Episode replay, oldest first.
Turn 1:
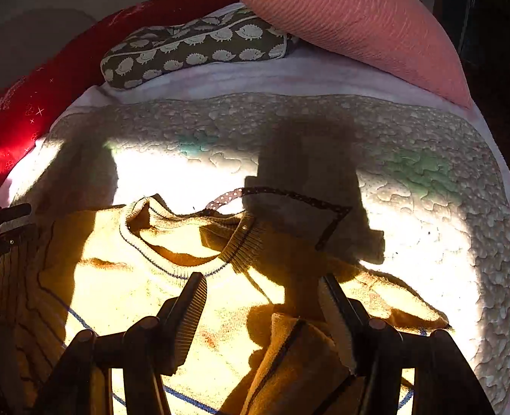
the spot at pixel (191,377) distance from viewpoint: 13.1cm
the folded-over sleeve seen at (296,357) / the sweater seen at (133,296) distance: 14.0cm
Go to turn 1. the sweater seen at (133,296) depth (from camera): 16.9cm
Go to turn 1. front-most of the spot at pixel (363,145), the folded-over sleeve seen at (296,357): the folded-over sleeve seen at (296,357)
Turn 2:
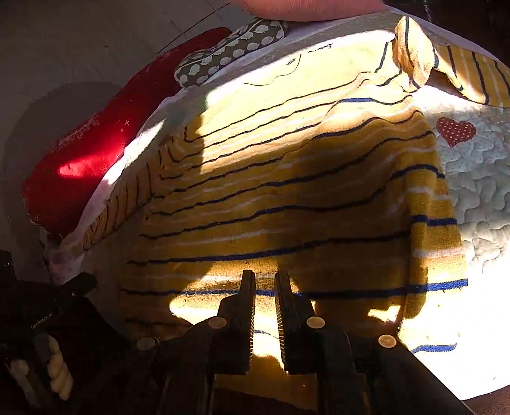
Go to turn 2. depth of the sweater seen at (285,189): 22.5cm
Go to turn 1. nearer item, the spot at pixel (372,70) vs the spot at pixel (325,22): the spot at pixel (325,22)
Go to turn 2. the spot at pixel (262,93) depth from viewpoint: 38.5cm
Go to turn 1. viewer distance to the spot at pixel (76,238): 21.5cm
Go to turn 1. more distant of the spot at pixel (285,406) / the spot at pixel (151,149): the spot at pixel (151,149)
